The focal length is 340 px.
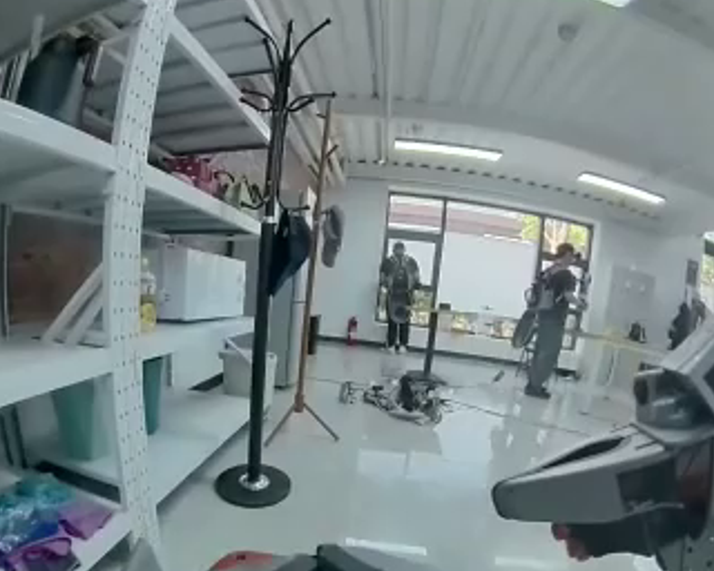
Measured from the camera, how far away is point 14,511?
370mm

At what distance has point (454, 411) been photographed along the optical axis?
240.0 cm

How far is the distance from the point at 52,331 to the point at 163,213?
69.2 centimetres

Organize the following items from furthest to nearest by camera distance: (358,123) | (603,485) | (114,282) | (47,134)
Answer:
(358,123)
(114,282)
(47,134)
(603,485)

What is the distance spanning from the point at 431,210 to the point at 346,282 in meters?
1.747

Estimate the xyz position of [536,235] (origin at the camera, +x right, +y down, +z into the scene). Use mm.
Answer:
(2883, -913, 5401)

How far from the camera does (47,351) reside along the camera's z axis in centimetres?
51.9

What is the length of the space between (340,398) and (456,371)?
88.42 inches

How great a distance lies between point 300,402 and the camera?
1.623 meters

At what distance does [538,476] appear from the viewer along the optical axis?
164 mm

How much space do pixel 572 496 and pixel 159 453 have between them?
115.7 cm

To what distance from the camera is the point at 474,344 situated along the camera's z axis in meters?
5.345

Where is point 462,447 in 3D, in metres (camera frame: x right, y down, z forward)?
(0.639, 0.896, 1.753)

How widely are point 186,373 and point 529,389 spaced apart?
3423 millimetres

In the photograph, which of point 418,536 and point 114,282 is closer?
point 114,282

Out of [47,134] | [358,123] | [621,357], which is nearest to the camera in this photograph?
[47,134]

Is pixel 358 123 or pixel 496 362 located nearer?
pixel 358 123

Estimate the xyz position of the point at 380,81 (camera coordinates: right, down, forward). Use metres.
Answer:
(0.259, -2.023, 3.309)

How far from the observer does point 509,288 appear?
5.360 meters

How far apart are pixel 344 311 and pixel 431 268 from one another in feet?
5.010

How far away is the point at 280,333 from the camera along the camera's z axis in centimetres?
231.6

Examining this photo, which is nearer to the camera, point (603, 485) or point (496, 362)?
point (603, 485)

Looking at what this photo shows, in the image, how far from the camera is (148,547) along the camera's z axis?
0.296m
